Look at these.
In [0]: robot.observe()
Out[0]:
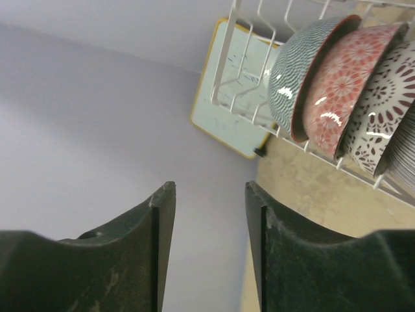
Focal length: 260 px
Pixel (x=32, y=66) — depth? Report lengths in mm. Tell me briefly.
Around 659 mm.
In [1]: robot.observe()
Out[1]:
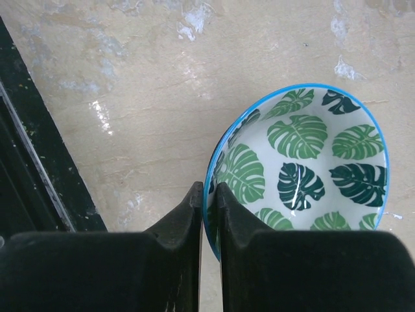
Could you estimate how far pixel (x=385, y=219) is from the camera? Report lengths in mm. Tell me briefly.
That's 226 mm.
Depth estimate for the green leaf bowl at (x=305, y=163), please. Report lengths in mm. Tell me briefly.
Approximately 181 mm.
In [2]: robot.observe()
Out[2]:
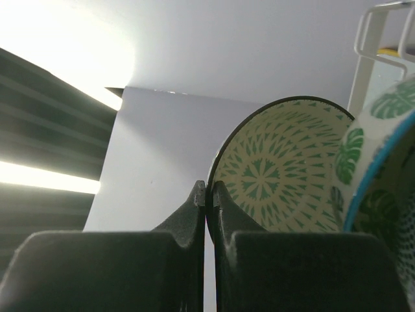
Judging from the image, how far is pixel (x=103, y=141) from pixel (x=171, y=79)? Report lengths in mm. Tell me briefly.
Around 1624 mm, point to point.
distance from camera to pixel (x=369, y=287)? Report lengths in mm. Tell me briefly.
Pixel (x=369, y=287) sits about 30 mm away.
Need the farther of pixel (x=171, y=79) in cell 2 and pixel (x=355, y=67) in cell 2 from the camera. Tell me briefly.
Pixel (x=171, y=79) in cell 2 is the farther one.
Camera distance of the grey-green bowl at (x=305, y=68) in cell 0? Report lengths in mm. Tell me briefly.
The depth is 197 mm.
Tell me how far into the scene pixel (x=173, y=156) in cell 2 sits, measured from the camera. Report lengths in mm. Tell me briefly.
Looks like 760 mm.
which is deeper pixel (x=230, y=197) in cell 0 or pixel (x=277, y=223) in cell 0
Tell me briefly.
pixel (x=230, y=197) in cell 0
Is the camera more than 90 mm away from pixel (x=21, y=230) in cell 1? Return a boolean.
true
